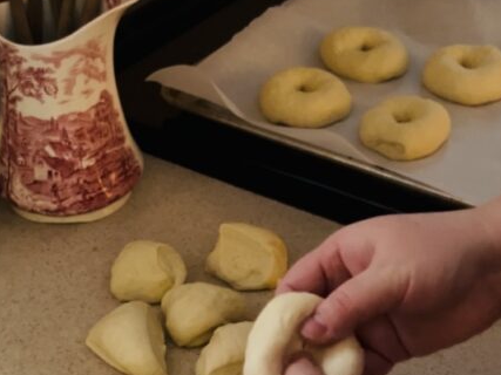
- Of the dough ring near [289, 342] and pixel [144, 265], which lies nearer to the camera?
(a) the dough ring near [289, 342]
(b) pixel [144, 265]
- a
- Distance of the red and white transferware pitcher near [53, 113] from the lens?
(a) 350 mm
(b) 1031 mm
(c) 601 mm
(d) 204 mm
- b
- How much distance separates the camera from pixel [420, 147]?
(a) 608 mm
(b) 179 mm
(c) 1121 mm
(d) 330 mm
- c
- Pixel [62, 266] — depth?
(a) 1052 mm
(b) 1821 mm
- a
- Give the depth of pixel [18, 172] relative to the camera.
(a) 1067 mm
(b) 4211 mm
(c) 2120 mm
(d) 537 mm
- a
